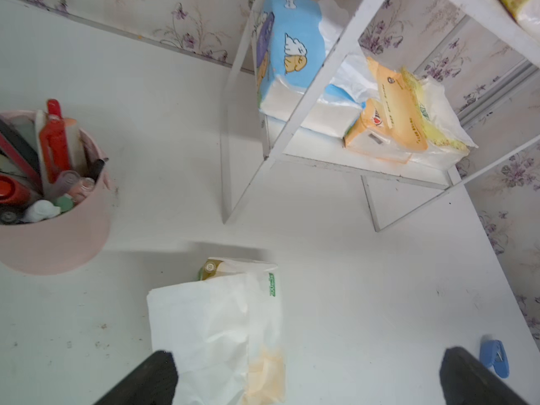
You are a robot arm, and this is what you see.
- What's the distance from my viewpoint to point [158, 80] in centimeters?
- That's 46.1 centimeters.
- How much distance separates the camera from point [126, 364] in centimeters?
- Depth: 29.6 centimeters.
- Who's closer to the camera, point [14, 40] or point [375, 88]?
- The closer one is point [375, 88].
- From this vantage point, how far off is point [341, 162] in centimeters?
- Roughly 29.7 centimeters from the viewpoint.
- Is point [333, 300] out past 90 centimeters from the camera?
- Nope.
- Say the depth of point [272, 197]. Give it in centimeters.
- Approximately 44.7 centimeters.
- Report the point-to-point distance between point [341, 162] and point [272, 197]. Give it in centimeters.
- They're about 16.9 centimeters apart.
